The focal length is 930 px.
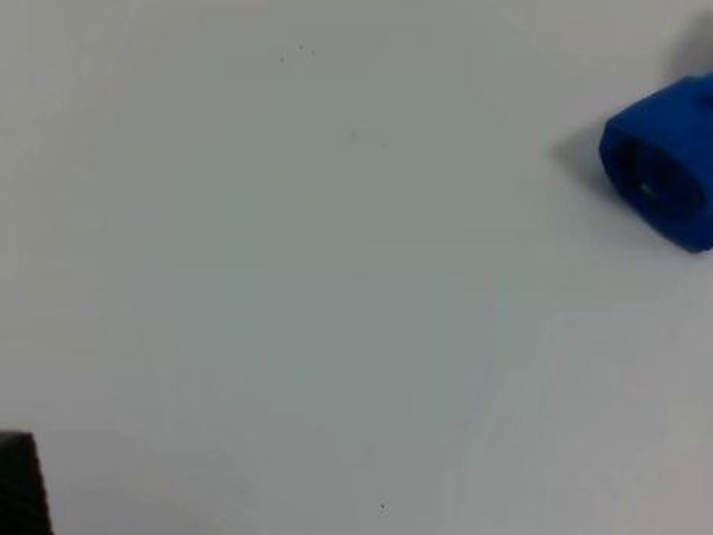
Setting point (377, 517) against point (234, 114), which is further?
point (234, 114)

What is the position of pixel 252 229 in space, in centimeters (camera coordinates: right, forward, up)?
(-4.6, 41.6, 1.7)

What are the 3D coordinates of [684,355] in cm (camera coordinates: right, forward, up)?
(12.8, 36.6, -3.4)

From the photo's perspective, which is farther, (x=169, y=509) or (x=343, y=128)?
(x=343, y=128)

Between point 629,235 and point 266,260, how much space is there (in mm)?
158

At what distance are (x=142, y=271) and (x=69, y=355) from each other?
0.157 feet

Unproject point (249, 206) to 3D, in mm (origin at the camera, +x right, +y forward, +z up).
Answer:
(-49, 425, 28)

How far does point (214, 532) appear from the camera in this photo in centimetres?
33.1

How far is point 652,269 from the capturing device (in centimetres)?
39.4

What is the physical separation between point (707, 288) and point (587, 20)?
0.598ft

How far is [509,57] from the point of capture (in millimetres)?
483

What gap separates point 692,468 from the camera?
0.338 m

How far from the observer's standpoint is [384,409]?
35.7 centimetres

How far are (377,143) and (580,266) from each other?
115mm

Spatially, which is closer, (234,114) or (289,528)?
(289,528)

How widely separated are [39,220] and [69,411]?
103 millimetres

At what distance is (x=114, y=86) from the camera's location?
47.9cm

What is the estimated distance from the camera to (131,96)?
1.557 feet

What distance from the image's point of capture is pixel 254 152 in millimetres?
447

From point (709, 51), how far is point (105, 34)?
31.9cm

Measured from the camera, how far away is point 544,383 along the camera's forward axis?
36.1 centimetres
